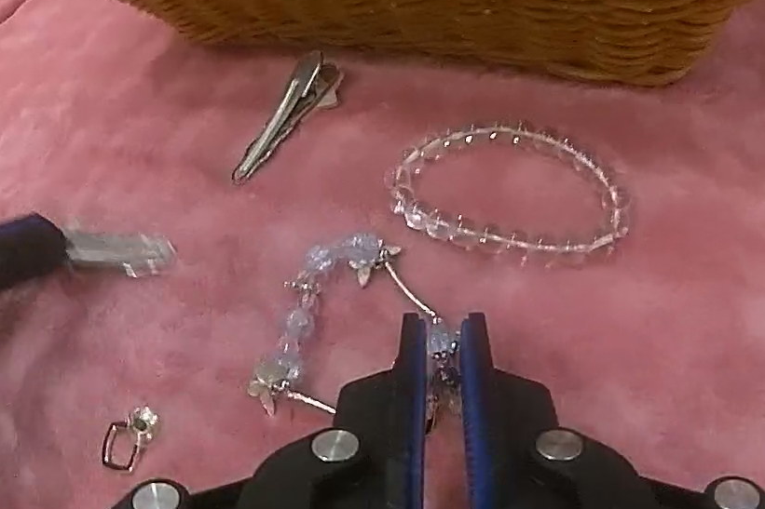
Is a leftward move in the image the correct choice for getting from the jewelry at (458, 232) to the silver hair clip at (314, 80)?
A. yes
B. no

A

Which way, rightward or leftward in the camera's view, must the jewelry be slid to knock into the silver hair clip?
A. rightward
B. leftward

B

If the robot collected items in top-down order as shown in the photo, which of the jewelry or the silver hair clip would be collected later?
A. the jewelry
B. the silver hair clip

A

